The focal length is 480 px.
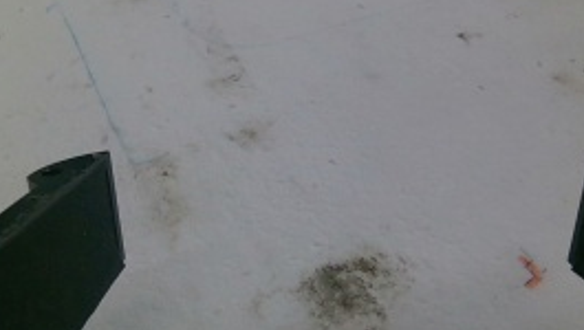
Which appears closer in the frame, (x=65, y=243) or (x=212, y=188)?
(x=65, y=243)

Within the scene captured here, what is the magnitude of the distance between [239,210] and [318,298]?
1.63 inches

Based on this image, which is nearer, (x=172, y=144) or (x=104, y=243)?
(x=104, y=243)

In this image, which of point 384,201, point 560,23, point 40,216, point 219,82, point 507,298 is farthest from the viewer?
point 560,23

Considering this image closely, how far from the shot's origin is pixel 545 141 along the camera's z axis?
183 millimetres

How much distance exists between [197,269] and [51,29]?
17.2 centimetres

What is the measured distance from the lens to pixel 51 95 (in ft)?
0.676

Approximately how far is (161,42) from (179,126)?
67 millimetres

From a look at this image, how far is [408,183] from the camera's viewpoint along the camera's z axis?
16.8 centimetres

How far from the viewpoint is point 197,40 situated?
23.8 cm

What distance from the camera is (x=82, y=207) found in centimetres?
8.1

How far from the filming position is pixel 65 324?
2.93 inches

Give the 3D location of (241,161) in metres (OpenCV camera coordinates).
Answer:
(-0.019, -0.001, 0.177)

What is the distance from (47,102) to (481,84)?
0.187 m

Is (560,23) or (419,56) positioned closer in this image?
(419,56)

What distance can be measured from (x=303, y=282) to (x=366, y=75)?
0.111m

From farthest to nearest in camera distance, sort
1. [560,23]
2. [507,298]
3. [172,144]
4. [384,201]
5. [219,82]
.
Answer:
[560,23], [219,82], [172,144], [384,201], [507,298]

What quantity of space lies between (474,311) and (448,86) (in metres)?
0.108

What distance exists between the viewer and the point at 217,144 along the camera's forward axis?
0.602 feet

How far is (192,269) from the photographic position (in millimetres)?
144

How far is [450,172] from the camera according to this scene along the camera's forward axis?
0.564 ft

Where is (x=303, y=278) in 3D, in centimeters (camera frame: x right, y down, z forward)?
(0.3, 3.4, 14.2)

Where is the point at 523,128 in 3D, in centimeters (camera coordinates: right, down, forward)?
(9.3, -1.5, 18.9)
